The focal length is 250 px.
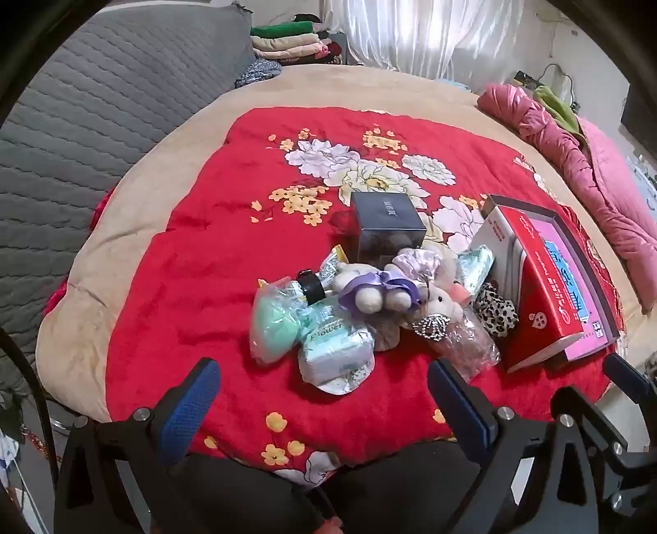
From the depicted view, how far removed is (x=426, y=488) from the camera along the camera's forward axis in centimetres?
15.4

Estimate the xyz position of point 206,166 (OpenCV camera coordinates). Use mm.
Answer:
(-215, -215, 378)

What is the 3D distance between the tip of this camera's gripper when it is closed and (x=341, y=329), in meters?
0.058

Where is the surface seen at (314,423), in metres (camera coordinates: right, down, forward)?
(-0.010, 0.114, 0.190)

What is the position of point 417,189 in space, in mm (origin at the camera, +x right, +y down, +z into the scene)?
(153, -162, 380)

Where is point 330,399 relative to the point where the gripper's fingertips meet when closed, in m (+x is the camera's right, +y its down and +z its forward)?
(0.004, 0.062, 0.072)

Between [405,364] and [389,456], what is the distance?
9.3cm

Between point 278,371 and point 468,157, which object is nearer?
point 278,371

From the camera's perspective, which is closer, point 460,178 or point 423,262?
point 423,262

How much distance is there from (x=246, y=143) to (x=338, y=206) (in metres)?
0.281

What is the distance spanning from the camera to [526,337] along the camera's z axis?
19.1 cm

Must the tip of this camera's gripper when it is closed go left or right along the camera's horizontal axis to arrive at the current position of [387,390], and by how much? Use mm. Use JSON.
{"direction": "right", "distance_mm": 55}

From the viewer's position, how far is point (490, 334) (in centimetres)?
21.9

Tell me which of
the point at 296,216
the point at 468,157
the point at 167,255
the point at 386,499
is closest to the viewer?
the point at 386,499

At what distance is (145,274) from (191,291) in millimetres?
70

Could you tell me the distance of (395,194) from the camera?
28.7cm

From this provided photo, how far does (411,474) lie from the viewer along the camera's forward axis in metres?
0.171

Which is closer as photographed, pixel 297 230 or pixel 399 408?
pixel 399 408

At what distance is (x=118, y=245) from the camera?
30.0cm

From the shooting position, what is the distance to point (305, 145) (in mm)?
464

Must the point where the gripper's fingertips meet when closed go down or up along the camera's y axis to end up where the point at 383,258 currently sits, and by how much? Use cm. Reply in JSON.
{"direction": "up", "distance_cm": 6.6}

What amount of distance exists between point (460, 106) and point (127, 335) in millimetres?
1353

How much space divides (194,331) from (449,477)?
0.287m

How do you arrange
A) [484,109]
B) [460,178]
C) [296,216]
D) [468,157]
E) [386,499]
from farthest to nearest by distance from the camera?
1. [484,109]
2. [468,157]
3. [460,178]
4. [296,216]
5. [386,499]

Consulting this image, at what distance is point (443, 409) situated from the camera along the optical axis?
0.089 m

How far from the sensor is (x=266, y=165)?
41.1 cm

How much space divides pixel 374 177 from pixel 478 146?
1.291 feet
